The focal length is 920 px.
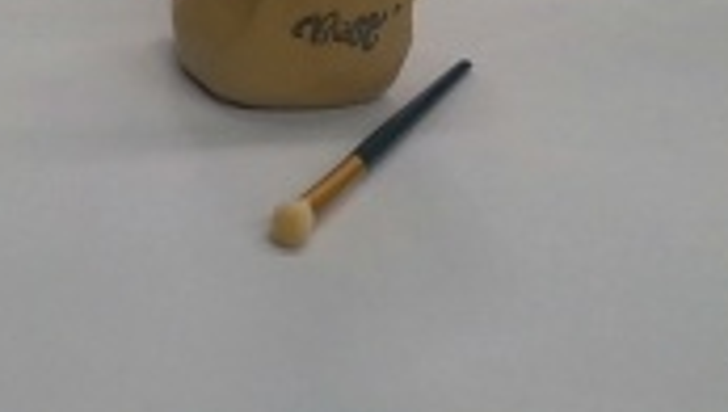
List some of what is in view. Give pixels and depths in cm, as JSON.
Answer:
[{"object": "dark-handled brush", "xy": [372, 157], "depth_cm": 28.8}]

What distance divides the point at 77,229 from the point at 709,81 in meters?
0.297

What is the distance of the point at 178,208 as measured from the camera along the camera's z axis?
0.818 ft

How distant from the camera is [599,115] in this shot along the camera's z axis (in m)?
0.366

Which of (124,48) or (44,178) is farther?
(124,48)

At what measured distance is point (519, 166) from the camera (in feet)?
1.048

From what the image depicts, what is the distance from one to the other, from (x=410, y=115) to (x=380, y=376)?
4.85 inches

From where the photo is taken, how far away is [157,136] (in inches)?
10.91

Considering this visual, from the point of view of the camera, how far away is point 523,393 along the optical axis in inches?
8.92

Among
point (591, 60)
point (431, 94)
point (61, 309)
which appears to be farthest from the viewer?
point (591, 60)

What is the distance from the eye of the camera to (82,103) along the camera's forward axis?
28.1 cm

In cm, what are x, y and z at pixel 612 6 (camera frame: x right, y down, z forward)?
(12.0, -10.0, 47.8)

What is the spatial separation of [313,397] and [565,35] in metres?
0.271

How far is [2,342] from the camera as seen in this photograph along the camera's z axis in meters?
0.193

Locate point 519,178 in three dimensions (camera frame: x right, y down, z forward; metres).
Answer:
(0.049, -0.009, 0.312)

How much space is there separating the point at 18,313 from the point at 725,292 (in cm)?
20.0

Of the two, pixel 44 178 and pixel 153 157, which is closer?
pixel 44 178

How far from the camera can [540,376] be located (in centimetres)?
23.4
